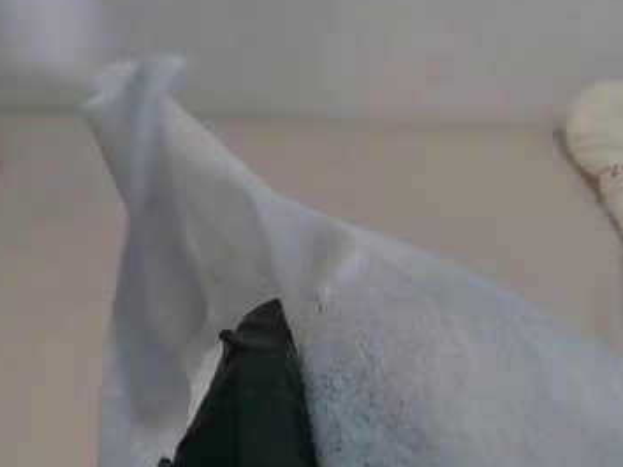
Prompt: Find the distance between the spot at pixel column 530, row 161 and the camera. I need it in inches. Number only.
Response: 41.9

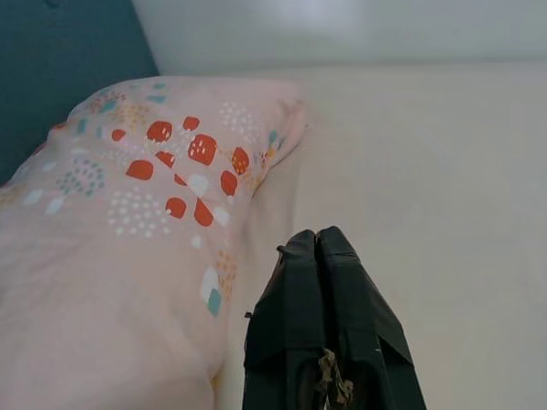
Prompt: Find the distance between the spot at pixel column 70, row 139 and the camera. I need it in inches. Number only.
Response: 17.6

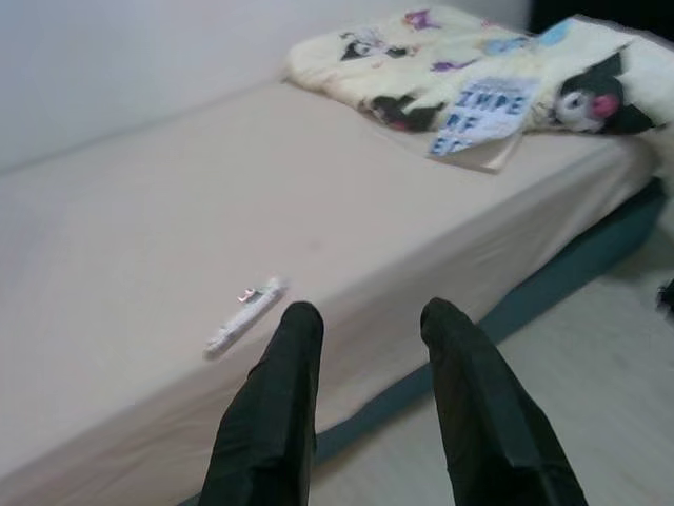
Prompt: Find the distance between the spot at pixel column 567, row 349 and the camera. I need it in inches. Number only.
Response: 39.4

